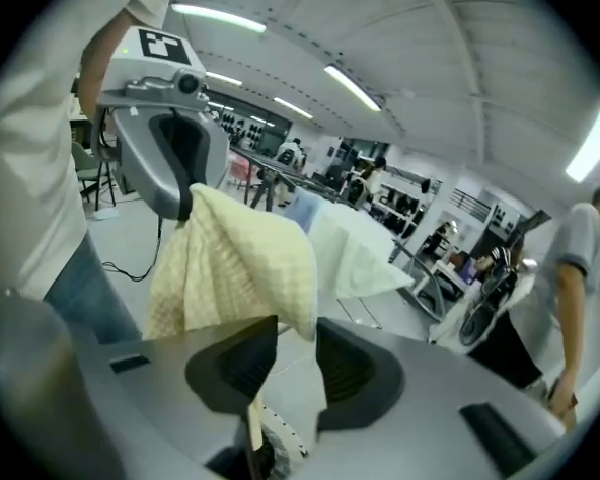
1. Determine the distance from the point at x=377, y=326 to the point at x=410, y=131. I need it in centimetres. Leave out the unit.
402.6
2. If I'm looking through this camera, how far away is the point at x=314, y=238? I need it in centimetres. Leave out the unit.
39.2
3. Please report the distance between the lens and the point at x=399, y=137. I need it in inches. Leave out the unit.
112.9
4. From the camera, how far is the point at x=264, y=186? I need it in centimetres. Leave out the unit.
59.1
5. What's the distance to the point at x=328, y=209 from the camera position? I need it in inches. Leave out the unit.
15.5
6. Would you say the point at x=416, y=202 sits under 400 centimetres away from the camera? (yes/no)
Yes
